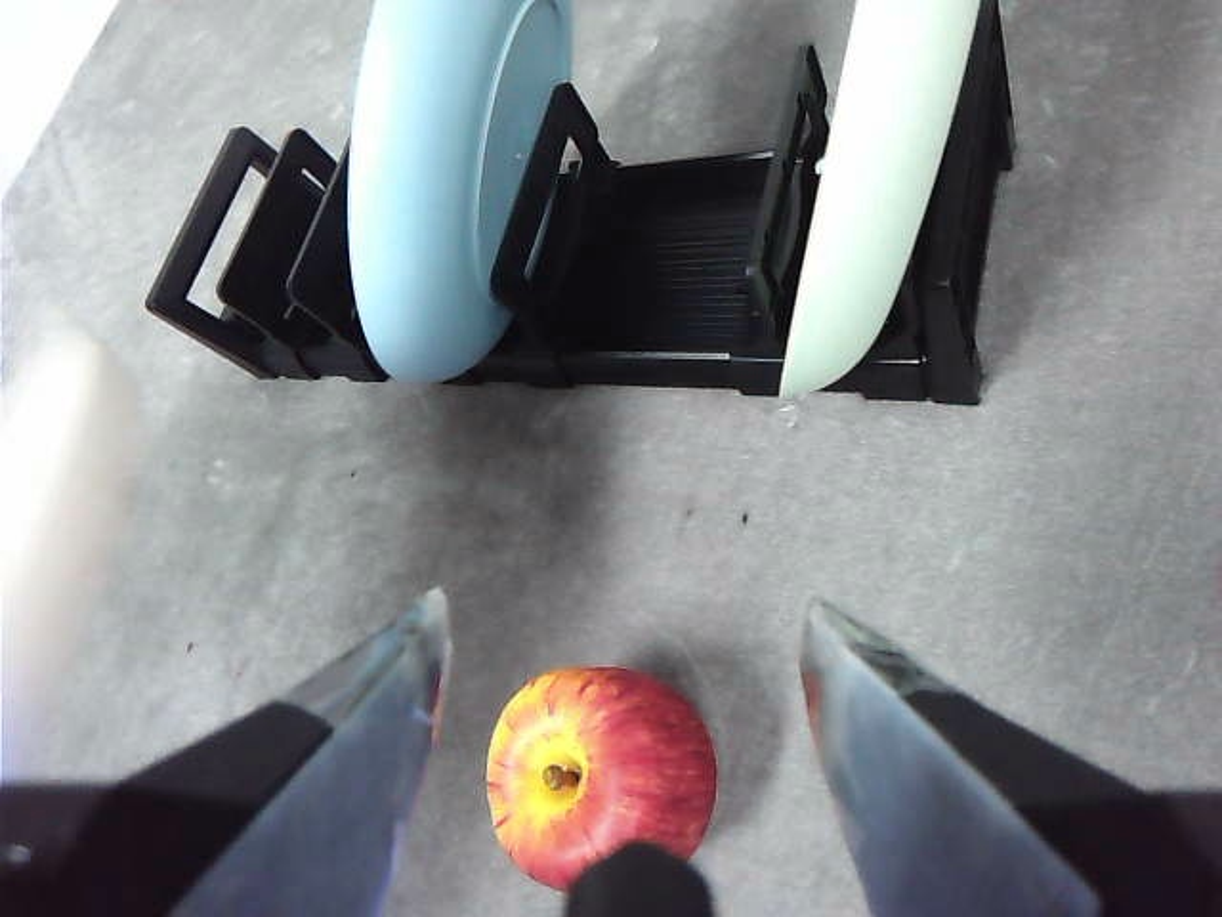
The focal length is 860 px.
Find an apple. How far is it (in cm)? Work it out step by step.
Pixel: (600, 755)
Edges: (489, 799), (711, 742)
Span in pixels = √((711 - 489)² + (799 - 742)²) = 229 px
Real span ≈ 7.3 cm
Distance from the camera = focal length × real span / span in pixels = 860 × 7.3 / 229 = 27.4 cm
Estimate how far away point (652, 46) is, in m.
0.48
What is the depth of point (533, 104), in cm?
35.2
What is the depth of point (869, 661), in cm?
10.9
